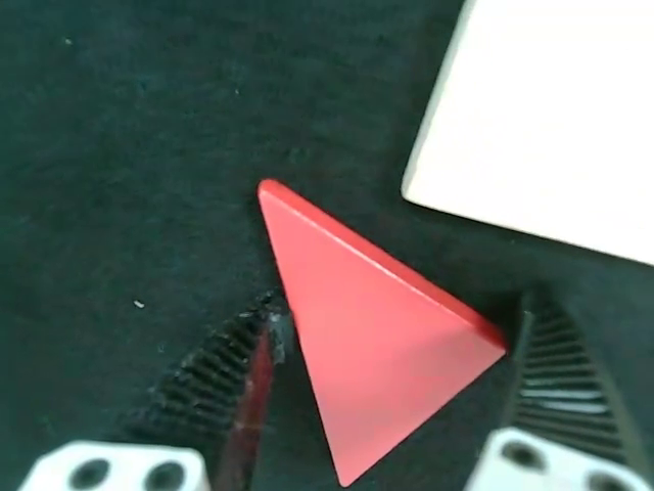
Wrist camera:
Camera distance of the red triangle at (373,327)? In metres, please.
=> Approximately 0.118 metres.
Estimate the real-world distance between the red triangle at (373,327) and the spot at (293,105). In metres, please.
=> Just about 0.058 metres.
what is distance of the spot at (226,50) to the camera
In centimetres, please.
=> Close to 9.7 centimetres.
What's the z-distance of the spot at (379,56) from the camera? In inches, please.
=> Around 3.8 inches.
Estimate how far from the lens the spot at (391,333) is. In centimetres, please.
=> The camera is 11.9 centimetres from the spot at (391,333).
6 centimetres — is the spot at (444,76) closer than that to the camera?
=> no
